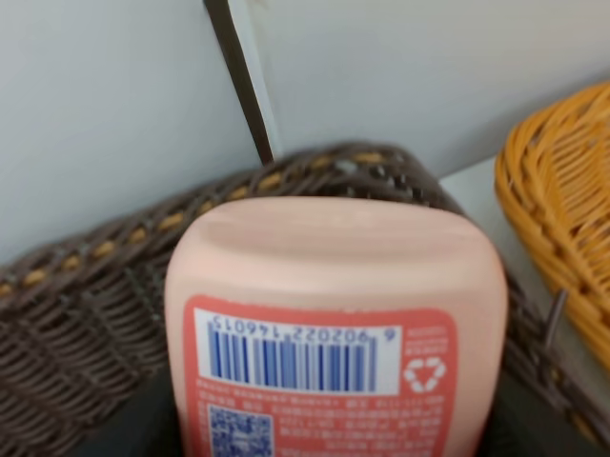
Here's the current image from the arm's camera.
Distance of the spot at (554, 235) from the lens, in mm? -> 211mm
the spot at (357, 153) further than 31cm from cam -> no
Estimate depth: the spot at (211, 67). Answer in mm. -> 244mm
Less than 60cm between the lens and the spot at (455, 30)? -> yes
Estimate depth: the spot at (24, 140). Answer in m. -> 0.246m
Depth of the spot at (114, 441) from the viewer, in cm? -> 8.1cm
